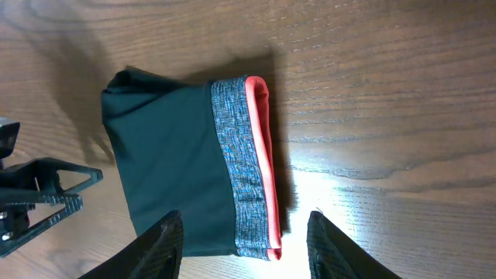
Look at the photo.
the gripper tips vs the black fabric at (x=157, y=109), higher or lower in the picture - lower
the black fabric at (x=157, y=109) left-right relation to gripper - left
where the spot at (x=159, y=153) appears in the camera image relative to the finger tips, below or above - above
